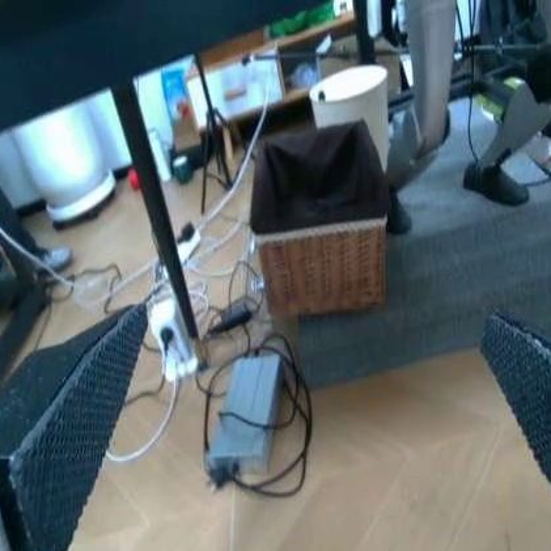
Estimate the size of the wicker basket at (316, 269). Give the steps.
Physical span ≈ 30.3 cm
Opposite edges: (263, 276), (385, 262)
Span in the image = √((385 − 263)² + (276 − 262)²) = 123 px
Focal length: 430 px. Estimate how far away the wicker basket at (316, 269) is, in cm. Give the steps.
Distance from the camera = focal length × physical span ÷ span in the image = 430 × 30.3 ÷ 123 = 105.9 cm
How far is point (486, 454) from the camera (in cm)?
88.7
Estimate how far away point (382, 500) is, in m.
0.881
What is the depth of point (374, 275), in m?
1.063
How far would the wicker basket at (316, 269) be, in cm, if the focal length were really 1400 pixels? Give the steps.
Distance from the camera = focal length × physical span ÷ span in the image = 1400 × 30.3 ÷ 123 = 344.9 cm
